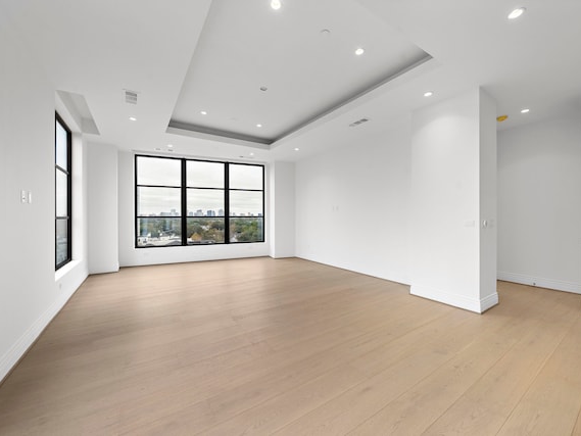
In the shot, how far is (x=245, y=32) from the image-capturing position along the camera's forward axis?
2735 millimetres

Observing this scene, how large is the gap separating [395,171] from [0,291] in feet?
18.1

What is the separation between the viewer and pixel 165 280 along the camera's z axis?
5.25 metres

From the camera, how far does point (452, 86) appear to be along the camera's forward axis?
10.6ft

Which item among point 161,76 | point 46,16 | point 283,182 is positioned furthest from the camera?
point 283,182

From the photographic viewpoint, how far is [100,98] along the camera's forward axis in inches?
146

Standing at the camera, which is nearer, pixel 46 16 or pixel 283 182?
pixel 46 16

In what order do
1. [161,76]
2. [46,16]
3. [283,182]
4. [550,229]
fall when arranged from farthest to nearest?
[283,182], [550,229], [161,76], [46,16]

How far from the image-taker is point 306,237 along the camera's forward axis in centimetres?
773

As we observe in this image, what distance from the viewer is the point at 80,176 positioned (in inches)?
204

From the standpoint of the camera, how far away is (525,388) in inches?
72.5

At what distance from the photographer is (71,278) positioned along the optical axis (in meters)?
4.33

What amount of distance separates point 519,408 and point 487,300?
2.11m

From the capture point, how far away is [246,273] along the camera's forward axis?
19.3 ft

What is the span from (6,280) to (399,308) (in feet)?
13.8

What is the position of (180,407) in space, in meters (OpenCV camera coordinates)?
(-0.74, 1.29, 1.75)

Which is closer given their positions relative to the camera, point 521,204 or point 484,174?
point 484,174

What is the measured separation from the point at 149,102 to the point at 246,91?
143 cm

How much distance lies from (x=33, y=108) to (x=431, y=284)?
17.8 feet

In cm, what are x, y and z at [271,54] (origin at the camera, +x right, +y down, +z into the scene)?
(-23, -200, 312)

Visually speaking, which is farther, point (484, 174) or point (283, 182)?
point (283, 182)

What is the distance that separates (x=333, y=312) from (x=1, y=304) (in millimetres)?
3245

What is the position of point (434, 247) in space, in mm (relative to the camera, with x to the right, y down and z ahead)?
(2209, 454, 3793)
